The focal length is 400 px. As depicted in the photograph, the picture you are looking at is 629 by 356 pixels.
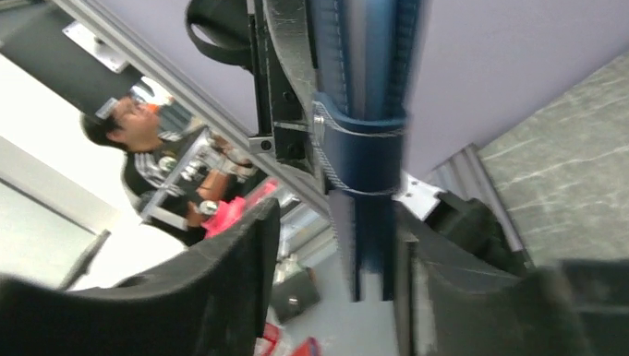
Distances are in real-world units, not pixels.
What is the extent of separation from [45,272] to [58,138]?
93.1 centimetres

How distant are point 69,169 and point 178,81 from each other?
8.640ft

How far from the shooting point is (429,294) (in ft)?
0.248

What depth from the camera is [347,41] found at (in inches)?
3.81

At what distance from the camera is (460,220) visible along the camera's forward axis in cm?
45.1

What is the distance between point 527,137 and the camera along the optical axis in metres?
0.653

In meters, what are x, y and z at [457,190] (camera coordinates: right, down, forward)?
(0.257, 0.022, 0.701)

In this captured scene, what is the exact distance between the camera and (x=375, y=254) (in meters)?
0.127

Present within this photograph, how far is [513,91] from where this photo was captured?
2.224 ft

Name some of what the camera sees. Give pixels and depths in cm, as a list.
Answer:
- holder (366,125): 10.3 cm

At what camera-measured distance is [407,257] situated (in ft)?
0.329

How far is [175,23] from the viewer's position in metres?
0.661

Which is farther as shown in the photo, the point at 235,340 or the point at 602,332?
the point at 235,340

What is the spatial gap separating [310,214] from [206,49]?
80.6 centimetres

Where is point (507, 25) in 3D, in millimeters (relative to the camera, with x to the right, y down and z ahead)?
(315, -250, 617)

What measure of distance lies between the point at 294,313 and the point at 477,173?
44.9cm

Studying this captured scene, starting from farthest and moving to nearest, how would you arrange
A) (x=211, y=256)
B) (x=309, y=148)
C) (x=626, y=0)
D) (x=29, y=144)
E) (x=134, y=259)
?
(x=29, y=144) → (x=134, y=259) → (x=626, y=0) → (x=309, y=148) → (x=211, y=256)

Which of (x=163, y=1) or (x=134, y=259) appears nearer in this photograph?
(x=163, y=1)
